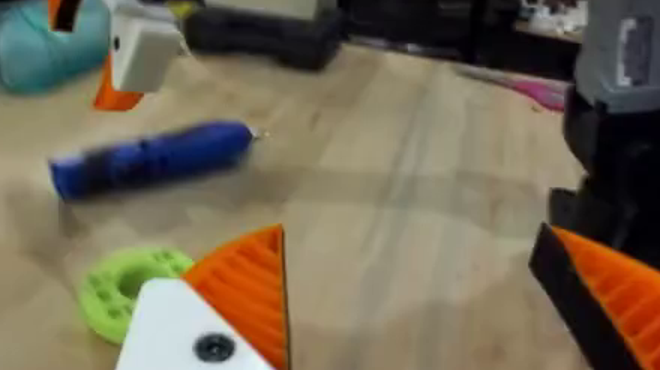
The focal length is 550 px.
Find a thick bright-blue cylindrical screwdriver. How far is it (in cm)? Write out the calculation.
Pixel: (183, 153)
Endpoints: (55, 183), (252, 136)
Size in the image = √((252 - 55)² + (183 - 136)²) = 203 px
True size ≈ 20.3 cm
Distance from the camera = focal length · true size / size in the image = 550 · 20.3 / 203 = 55.0 cm
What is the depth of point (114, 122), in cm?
66.1
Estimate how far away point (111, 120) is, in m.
0.664
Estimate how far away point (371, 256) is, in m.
0.474
